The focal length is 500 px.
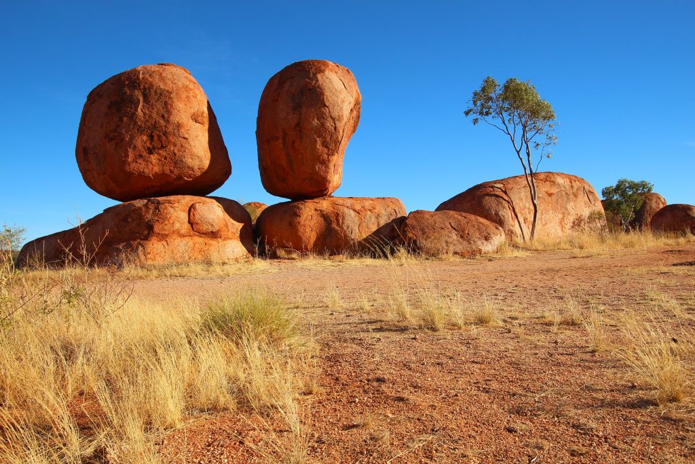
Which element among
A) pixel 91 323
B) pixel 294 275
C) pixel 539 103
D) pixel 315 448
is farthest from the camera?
pixel 539 103

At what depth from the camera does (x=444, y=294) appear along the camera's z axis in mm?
6297

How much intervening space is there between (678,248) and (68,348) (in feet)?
45.9

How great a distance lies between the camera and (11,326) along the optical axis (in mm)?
3850

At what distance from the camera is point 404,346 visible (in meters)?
4.03

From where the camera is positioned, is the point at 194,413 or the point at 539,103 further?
the point at 539,103

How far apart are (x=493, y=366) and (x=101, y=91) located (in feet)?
40.2

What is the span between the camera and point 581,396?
2.80 meters

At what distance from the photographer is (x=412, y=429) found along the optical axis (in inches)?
98.5

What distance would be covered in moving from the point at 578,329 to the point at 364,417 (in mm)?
2551

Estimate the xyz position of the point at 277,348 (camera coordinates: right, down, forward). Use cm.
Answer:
(-55, 92, 394)

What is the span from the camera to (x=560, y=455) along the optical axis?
2174 millimetres

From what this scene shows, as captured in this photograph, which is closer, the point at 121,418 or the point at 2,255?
the point at 121,418

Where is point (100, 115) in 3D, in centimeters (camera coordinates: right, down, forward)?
(-598, -281, 1205)

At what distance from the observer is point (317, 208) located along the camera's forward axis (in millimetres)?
13500

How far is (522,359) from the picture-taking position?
3.54 m

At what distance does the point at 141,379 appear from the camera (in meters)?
3.00

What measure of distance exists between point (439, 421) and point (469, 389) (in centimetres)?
50

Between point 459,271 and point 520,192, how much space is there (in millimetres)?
7909

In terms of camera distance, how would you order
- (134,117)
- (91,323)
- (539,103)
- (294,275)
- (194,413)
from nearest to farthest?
(194,413)
(91,323)
(294,275)
(134,117)
(539,103)

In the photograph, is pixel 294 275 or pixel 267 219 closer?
pixel 294 275

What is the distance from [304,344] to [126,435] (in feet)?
5.98

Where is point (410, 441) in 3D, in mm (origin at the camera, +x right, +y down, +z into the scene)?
(302, 994, 2369)
